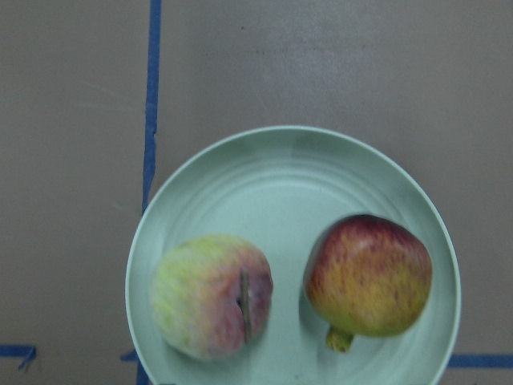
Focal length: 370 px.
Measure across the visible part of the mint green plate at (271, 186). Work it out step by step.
Real span ≈ 22.3 cm
Opposite edges: (130, 255), (454, 255)
Span in pixels = 454 - 130 = 324 px
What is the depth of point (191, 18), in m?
0.32
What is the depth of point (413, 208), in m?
0.26
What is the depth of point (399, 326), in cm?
21.0
